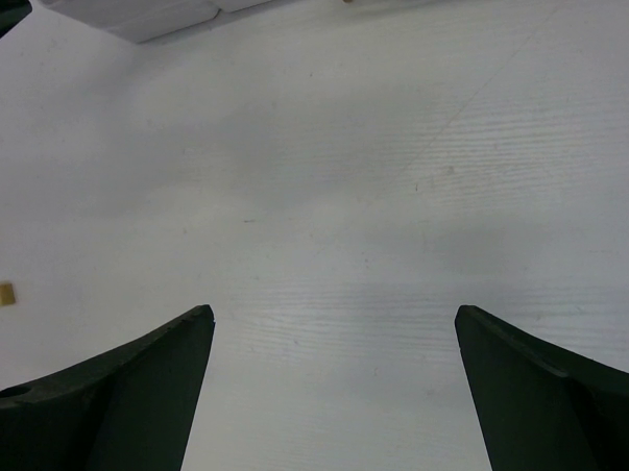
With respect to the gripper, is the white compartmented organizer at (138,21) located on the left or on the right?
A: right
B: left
B
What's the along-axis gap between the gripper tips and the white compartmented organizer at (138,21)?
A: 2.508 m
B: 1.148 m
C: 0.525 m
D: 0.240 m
D
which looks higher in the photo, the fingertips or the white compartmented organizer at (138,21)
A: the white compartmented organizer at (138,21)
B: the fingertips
A
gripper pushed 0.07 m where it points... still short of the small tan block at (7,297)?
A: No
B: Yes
B
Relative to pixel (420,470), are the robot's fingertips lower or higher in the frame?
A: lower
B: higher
B
